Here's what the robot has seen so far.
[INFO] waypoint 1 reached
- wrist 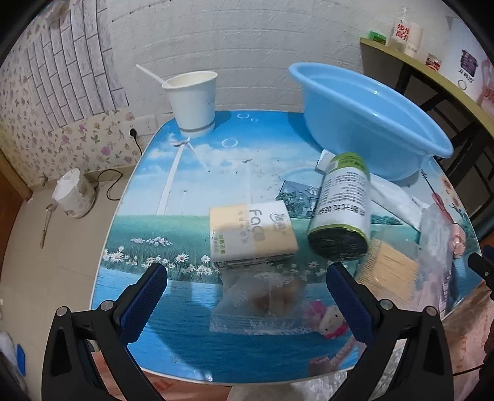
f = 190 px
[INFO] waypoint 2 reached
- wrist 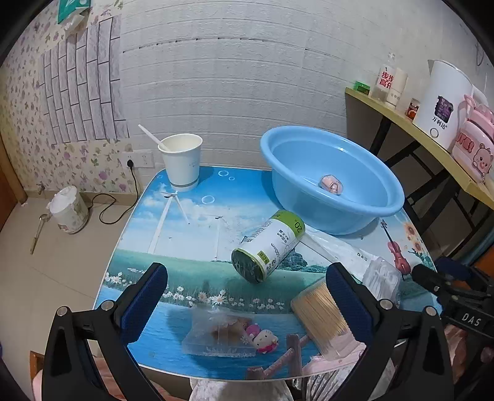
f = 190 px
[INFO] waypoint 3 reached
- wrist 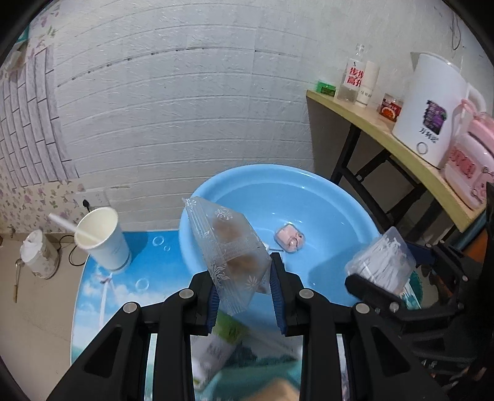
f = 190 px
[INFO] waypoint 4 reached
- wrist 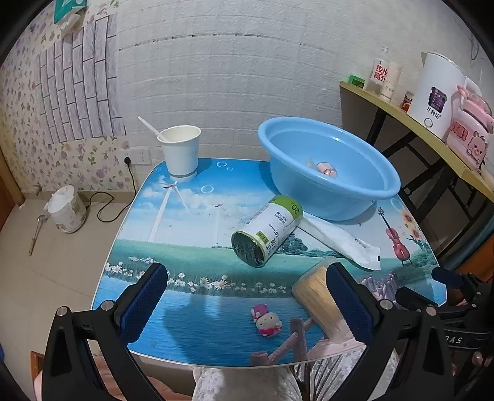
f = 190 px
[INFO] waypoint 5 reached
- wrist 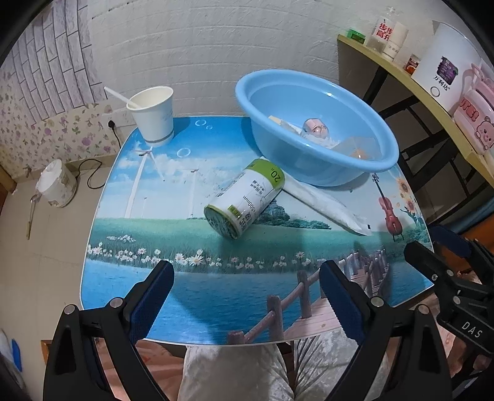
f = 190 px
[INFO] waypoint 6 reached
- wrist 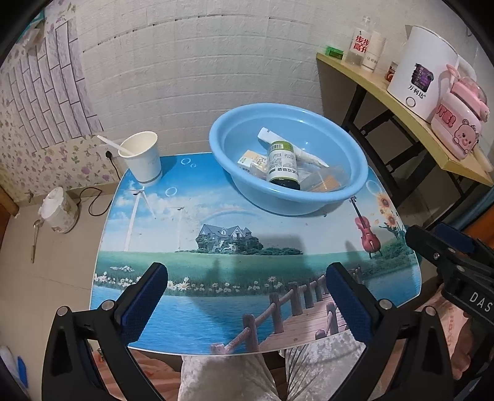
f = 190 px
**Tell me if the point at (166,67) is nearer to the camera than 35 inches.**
Yes.

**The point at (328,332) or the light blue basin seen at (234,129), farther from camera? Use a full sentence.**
The farther one is the light blue basin seen at (234,129).

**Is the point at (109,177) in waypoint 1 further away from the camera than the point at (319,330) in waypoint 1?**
Yes.

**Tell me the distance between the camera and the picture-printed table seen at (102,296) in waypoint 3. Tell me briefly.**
Its depth is about 7.8 inches.

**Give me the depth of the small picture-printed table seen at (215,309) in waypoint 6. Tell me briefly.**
8.3 inches, roughly.

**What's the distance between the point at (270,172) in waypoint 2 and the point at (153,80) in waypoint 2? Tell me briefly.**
That's roughly 23.1 inches.

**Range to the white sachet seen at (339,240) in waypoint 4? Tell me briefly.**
About 9.3 inches.

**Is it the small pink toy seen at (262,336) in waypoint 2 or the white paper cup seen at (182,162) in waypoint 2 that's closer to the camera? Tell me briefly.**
Should be the small pink toy.

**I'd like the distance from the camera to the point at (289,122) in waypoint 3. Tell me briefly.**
23.5 inches.

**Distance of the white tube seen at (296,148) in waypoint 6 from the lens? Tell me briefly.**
Somewhere near 12.2 inches.

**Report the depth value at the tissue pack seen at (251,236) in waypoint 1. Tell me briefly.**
Estimated at 5.3 inches.

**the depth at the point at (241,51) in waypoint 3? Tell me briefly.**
That's 15.9 inches.

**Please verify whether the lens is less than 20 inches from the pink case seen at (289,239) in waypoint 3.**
Yes.

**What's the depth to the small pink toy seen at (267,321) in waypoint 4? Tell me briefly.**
Estimated at 6.2 inches.

